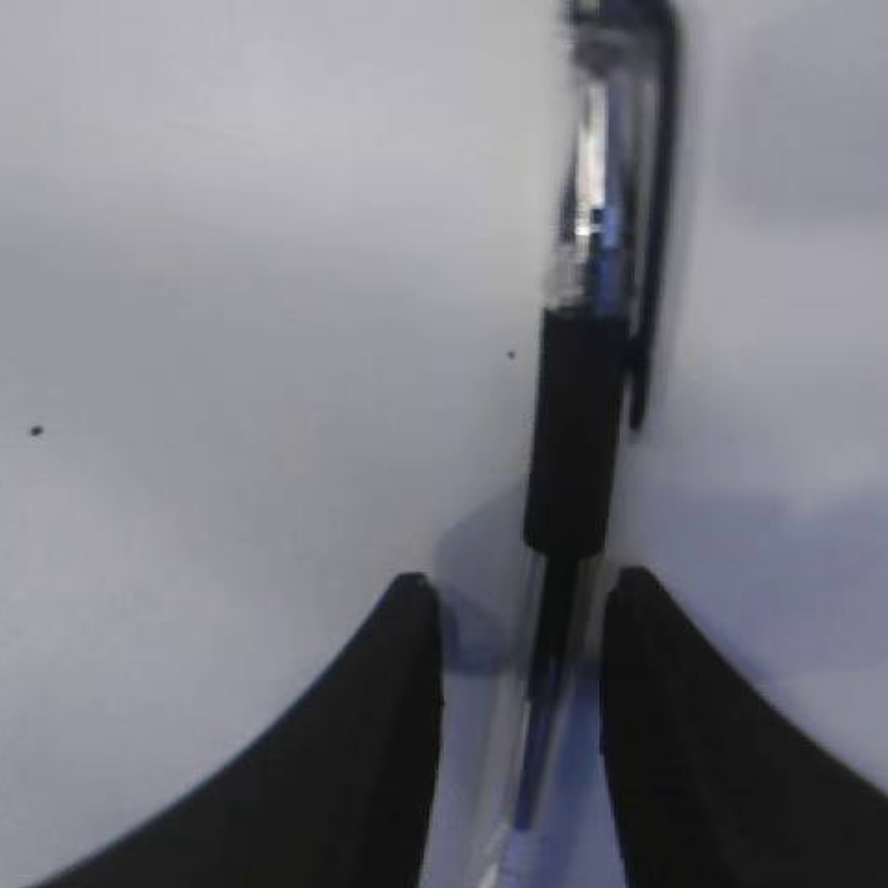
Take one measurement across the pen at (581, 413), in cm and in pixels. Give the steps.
Actual size ≈ 1.4 cm
Endpoints: (537, 410), (640, 419)
Apparent size = √((640 - 537)² + (419 - 410)²) = 103 px
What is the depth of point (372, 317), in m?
0.117
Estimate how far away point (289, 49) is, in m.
0.110
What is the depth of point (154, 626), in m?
0.133
